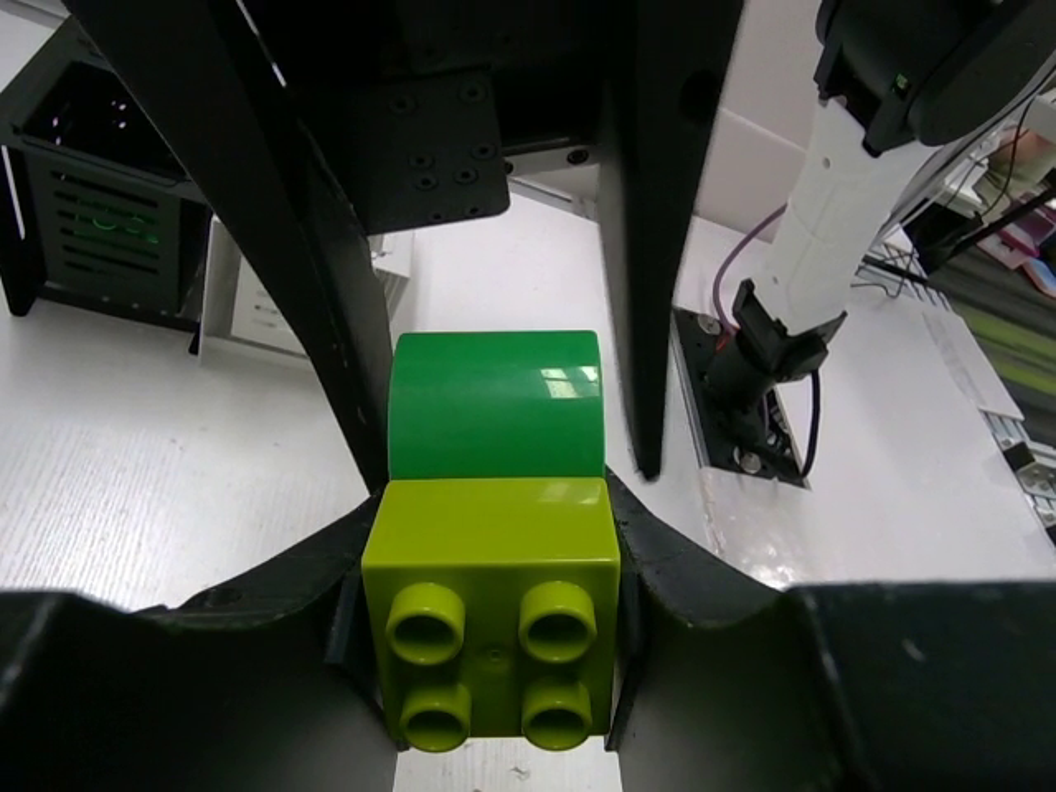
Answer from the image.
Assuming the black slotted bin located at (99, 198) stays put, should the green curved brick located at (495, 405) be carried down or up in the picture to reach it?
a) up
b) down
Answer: a)
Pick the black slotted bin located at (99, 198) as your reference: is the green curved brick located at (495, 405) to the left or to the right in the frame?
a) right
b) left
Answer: a)
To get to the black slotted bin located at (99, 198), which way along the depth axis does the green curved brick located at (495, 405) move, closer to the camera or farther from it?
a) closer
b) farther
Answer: b)
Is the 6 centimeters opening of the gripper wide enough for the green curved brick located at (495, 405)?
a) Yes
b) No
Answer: a)
